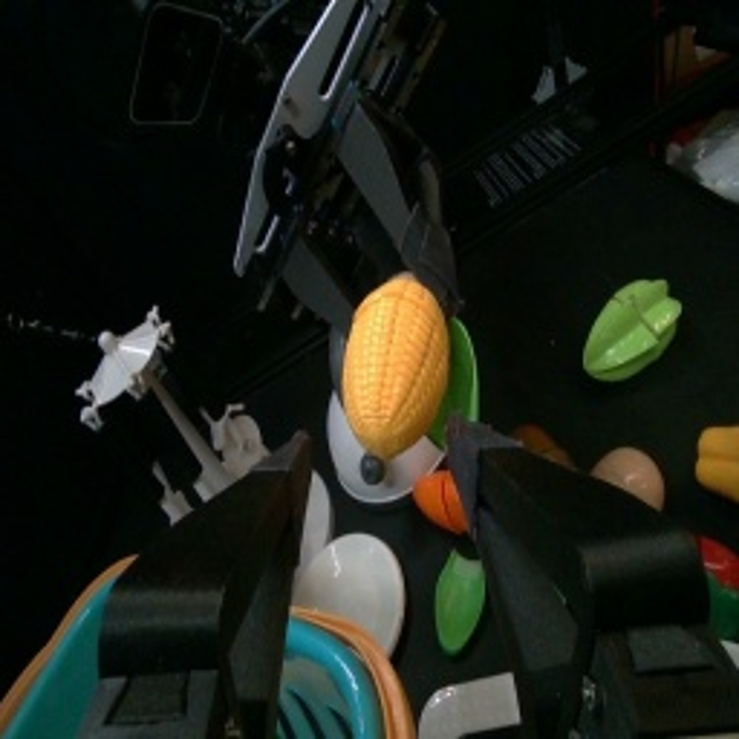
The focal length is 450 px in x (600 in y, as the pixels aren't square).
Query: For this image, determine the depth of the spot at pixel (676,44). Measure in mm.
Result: ~578 mm
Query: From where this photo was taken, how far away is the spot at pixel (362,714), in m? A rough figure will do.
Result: ~0.17 m
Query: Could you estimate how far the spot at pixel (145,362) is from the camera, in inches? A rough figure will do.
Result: ~11 in
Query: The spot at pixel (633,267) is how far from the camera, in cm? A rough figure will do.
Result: ~40 cm
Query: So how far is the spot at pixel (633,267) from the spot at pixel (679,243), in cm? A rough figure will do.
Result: ~4 cm
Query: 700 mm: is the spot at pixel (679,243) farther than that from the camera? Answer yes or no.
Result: no
